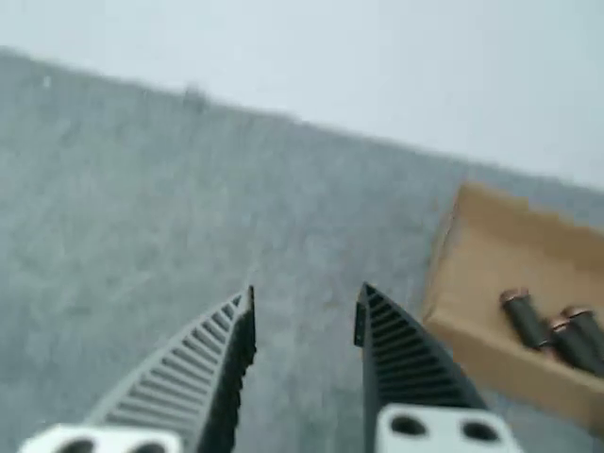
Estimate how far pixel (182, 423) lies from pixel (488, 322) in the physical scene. 0.272 m
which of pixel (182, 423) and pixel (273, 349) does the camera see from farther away Pixel (273, 349)
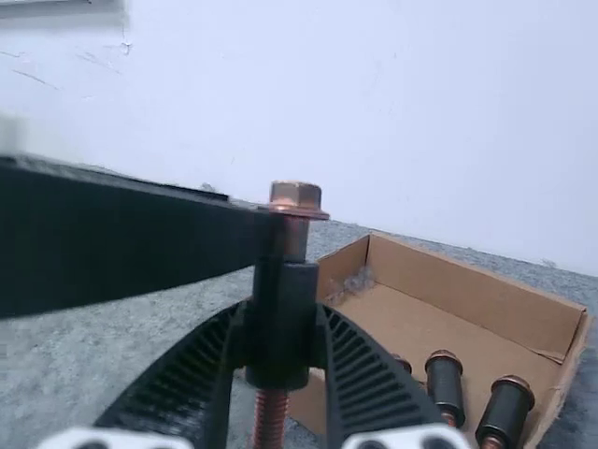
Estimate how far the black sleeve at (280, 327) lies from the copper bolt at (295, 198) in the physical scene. 0.037 m
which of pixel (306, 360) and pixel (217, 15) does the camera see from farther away Pixel (217, 15)
